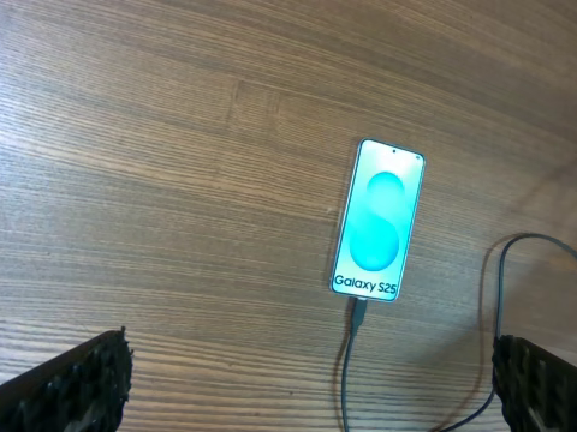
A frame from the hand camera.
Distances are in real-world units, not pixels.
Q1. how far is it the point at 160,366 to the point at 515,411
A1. 30.0cm

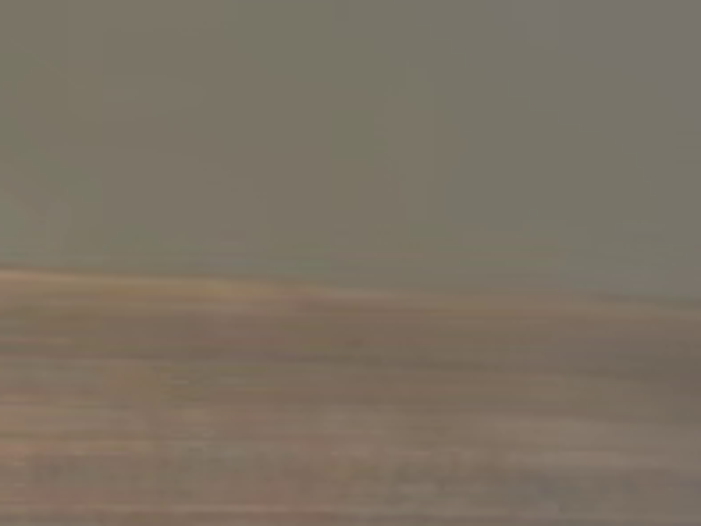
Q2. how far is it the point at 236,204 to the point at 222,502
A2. 22.7cm

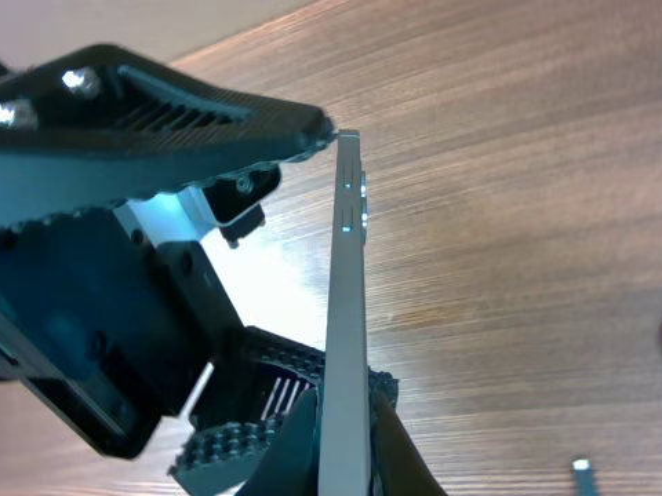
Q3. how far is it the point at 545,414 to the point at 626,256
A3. 14.0cm

